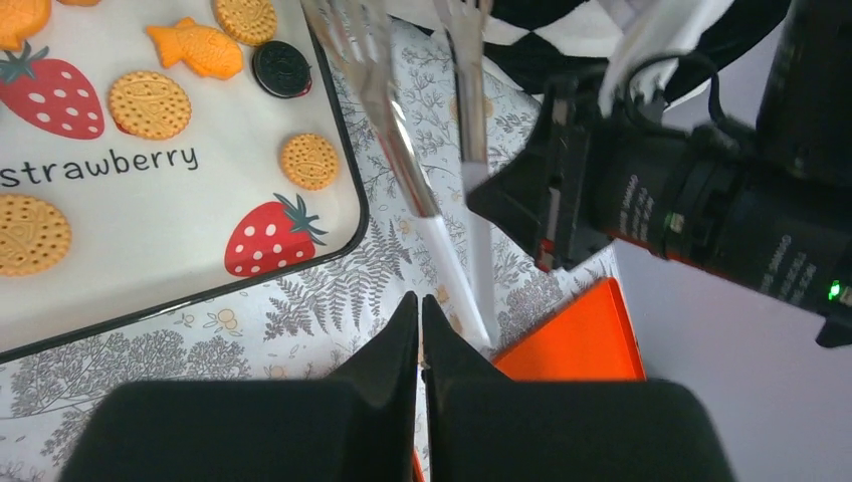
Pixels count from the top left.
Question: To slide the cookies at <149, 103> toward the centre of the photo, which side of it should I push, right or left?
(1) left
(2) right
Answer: 1

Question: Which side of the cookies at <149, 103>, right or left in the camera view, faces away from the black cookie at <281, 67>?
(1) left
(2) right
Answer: 1

